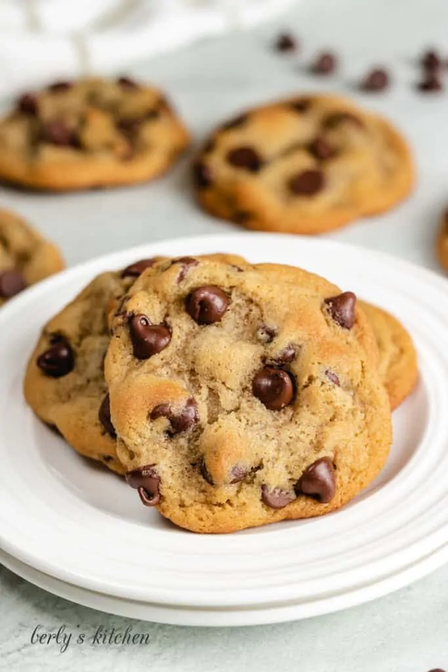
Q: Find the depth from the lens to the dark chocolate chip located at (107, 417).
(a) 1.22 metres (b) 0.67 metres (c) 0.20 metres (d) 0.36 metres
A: d
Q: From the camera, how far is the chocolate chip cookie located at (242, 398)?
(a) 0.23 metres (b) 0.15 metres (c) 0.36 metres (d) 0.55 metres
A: c
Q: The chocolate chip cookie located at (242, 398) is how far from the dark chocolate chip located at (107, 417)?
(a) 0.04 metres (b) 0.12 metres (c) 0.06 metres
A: a
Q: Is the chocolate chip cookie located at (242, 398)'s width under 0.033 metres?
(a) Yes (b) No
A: b
